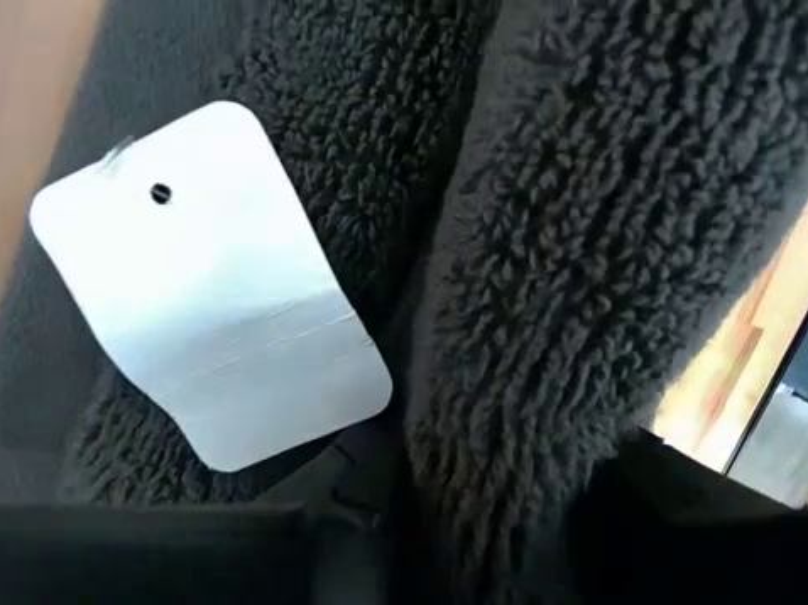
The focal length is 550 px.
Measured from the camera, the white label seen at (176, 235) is 85 mm away.
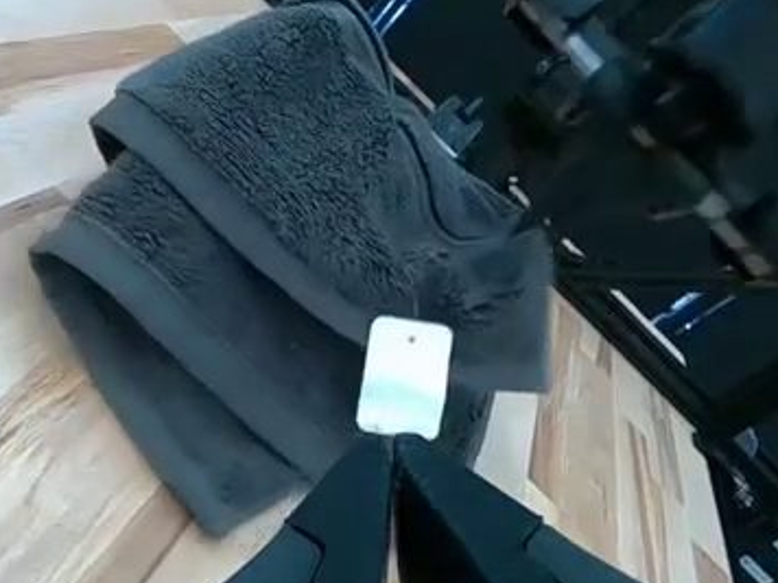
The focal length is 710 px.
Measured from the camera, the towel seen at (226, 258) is 305 mm away.
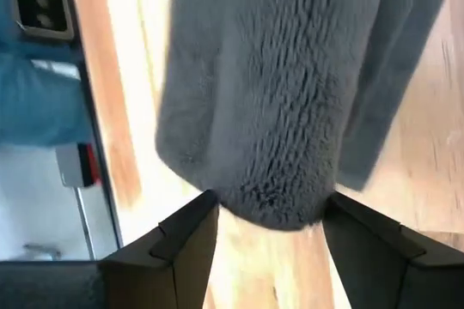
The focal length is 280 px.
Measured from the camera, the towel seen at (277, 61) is 89 mm away.
